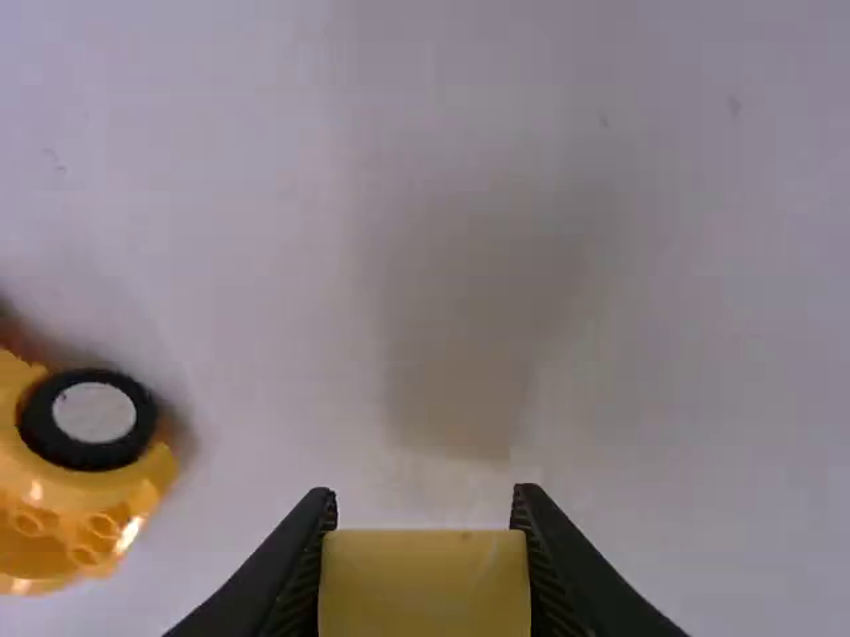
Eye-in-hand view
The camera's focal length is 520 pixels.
- In this image, how far are the gripper's fingertips from the yellow block at pixel (425, 583)? I need it in centimetres. Roughly is fine.
- 2 centimetres
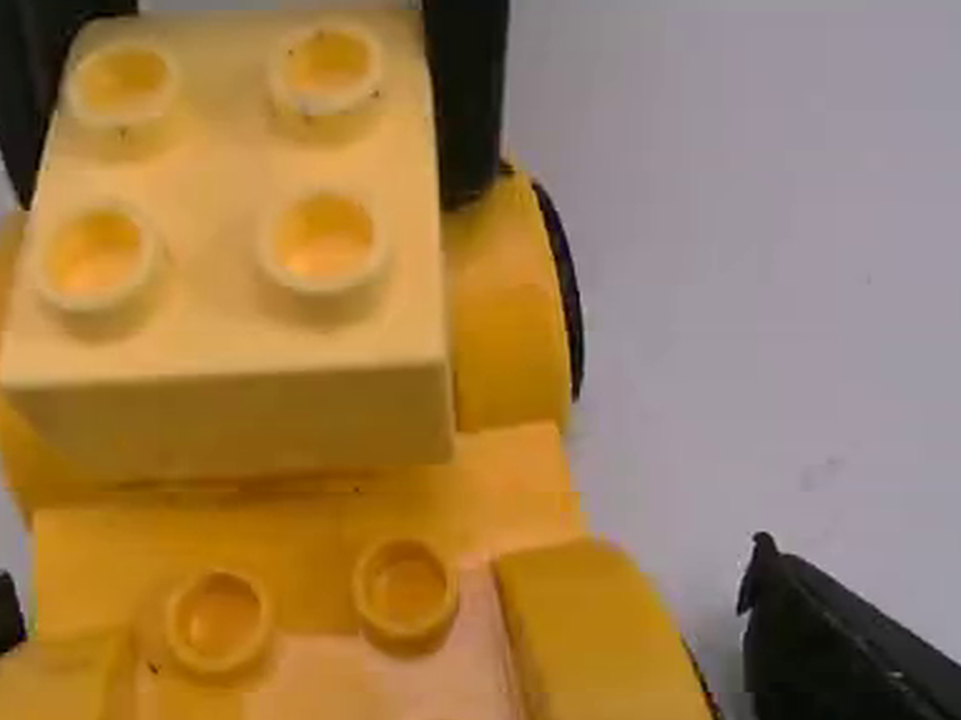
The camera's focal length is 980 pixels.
- In this image, how far are the gripper's fingertips from the paler yellow block?
a: 8 centimetres
b: 4 centimetres
c: 2 centimetres
- b
